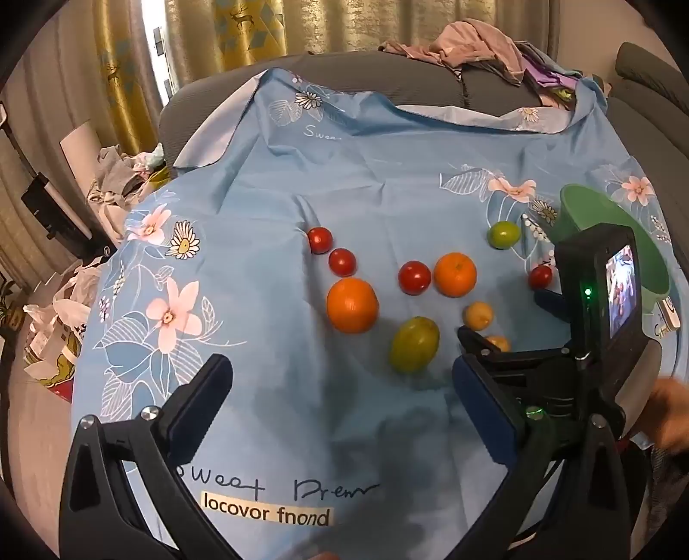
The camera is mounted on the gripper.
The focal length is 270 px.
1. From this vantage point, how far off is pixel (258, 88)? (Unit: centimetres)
42.5
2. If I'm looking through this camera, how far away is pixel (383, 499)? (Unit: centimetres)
12.0
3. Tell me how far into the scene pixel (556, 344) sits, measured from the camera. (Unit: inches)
7.5
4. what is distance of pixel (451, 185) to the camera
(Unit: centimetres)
33.0
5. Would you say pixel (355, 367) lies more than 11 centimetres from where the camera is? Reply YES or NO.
YES
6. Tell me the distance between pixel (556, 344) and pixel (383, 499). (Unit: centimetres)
20.8
